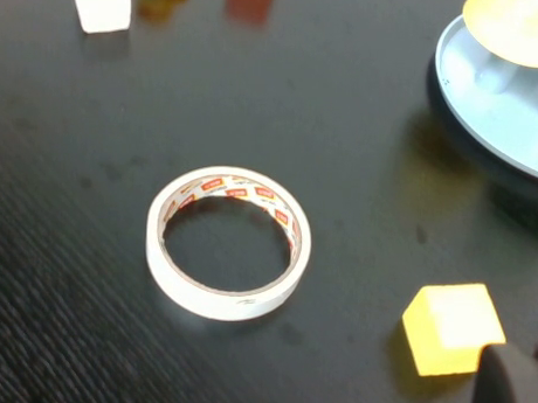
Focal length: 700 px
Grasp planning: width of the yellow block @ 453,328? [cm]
Best guess: 5 centimetres.
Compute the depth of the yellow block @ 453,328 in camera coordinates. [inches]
It's about 13 inches away.
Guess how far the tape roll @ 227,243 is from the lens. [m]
That's 0.39 metres.
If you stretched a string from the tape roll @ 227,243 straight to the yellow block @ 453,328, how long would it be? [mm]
roughly 124 millimetres
